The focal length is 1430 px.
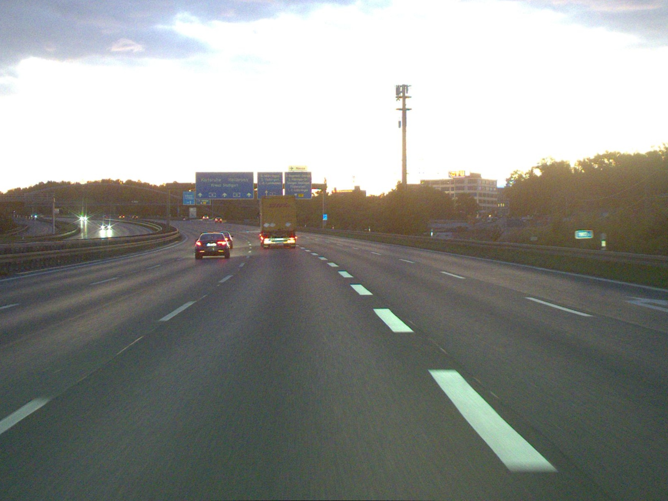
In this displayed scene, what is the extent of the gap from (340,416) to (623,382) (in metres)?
3.70

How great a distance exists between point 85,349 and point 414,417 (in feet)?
25.6

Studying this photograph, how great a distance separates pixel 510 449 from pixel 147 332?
1214 centimetres

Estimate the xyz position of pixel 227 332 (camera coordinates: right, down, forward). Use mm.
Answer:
(-1612, 1229, 21655)

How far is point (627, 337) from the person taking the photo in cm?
2015

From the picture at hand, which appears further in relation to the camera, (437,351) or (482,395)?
(437,351)

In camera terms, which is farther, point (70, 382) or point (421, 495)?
point (70, 382)

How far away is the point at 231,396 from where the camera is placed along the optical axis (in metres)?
13.4

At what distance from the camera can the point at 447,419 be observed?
38.7 ft

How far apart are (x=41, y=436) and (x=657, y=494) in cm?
472

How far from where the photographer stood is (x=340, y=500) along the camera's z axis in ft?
26.9

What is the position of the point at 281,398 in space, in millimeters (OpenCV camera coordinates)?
(-484, 1355, 13163)

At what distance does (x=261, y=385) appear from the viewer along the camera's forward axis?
46.9 feet

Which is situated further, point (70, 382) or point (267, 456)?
point (70, 382)

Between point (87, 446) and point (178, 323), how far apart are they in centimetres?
1378

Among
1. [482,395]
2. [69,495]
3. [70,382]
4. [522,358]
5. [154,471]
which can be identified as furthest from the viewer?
[522,358]

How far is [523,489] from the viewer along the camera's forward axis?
853 centimetres

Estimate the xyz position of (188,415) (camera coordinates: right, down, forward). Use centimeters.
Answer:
(-122, 137, 1195)

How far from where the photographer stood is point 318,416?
474 inches

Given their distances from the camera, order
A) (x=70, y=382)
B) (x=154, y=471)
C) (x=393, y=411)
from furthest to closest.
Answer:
(x=70, y=382) → (x=393, y=411) → (x=154, y=471)

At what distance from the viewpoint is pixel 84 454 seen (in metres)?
9.90

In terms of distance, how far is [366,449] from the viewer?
1011cm

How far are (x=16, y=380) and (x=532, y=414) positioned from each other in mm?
5665
